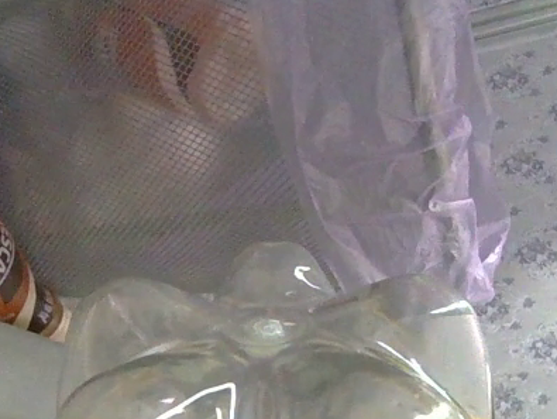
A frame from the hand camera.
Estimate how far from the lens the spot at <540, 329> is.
26.3 inches.

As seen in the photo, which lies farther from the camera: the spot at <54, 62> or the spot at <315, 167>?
The spot at <54, 62>.

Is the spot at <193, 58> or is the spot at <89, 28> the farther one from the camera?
The spot at <89, 28>.

